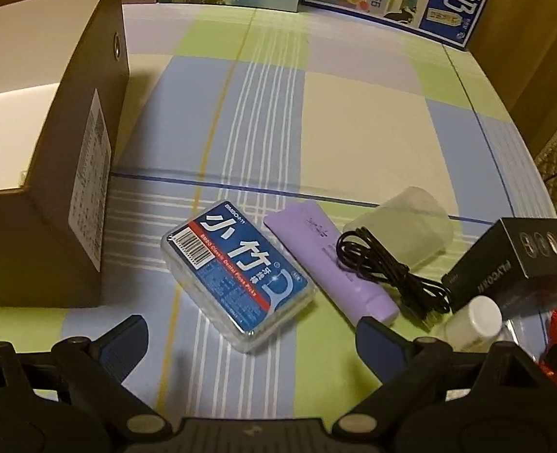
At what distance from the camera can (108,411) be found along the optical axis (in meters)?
0.060

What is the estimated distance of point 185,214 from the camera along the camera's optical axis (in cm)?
24.7

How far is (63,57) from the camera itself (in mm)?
278

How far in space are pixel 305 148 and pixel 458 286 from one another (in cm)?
16.5

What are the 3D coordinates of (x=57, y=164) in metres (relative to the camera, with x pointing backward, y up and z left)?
(-0.136, 0.028, 0.097)

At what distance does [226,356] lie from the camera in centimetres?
19.9

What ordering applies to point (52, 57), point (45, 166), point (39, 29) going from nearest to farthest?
point (45, 166) → point (39, 29) → point (52, 57)

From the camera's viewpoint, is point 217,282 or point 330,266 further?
point 330,266

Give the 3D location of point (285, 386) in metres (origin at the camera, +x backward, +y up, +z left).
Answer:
(-0.194, -0.092, -0.005)

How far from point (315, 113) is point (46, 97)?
267 mm

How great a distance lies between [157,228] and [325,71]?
0.842ft

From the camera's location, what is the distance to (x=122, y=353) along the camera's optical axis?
0.111m

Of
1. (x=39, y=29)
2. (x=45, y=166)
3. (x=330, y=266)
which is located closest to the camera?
(x=45, y=166)

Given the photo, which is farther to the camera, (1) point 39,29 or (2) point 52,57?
(2) point 52,57

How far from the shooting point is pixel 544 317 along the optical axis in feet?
0.810

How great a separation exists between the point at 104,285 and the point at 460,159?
33.8cm

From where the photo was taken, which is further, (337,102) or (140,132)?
(337,102)

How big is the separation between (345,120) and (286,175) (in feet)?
0.317

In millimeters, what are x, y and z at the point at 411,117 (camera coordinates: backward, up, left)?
(-353, 115, -142)

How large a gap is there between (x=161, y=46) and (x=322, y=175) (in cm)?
24.3

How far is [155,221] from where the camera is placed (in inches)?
9.46

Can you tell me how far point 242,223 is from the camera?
8.52 inches

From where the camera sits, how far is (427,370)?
0.080 metres
